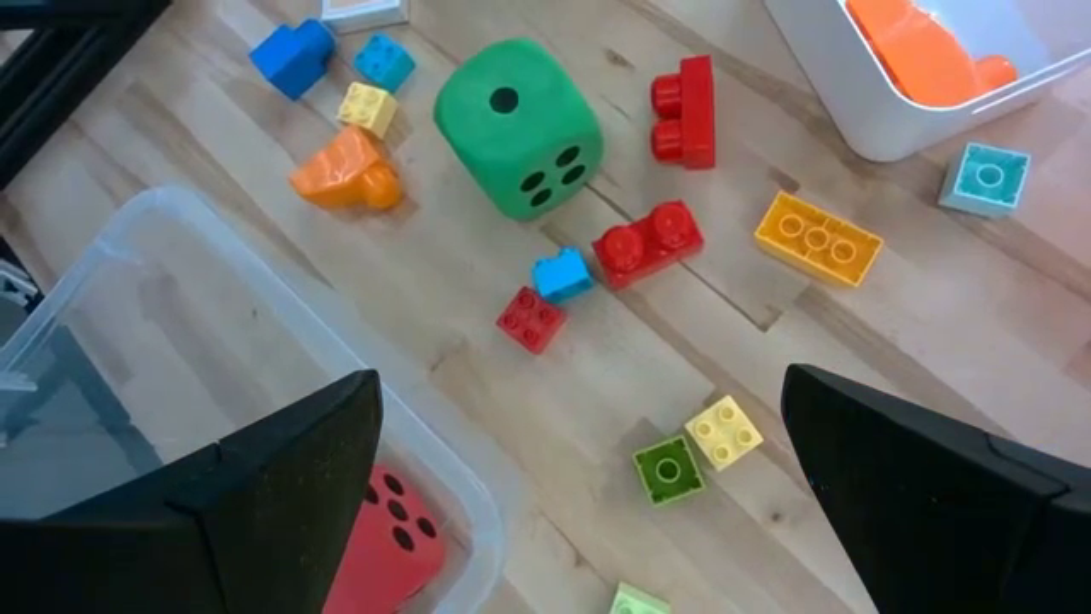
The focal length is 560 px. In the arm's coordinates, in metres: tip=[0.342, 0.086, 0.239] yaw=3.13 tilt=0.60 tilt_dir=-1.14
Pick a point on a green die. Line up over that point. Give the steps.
Green die: at (517, 128)
Going straight down, the gripper lands at: (672, 404)
Offset right in the image: about -0.075 m
Offset up in the image: about 0.151 m
Image right, in the arm's axes = (cos(yaw), sin(yaw)) = (cos(3.13), sin(3.13)) = (-1.000, 0.012)
Image up, in the arm's axes = (-sin(yaw), cos(yaw)) = (-0.012, -1.000)
Move = offset right * image right + offset up * image up = -0.075 * (-1.000, 0.012) + 0.151 * (-0.012, -1.000) = (0.073, -0.152) m
New position = tip + move = (0.342, 0.086) + (0.073, -0.152) = (0.415, -0.066) m
Distance to move = sqrt(0.073^2 + (-0.152)^2) = 0.169 m
Lined up to begin with (within 0.02 m)? 0.169 >= 0.02, so no
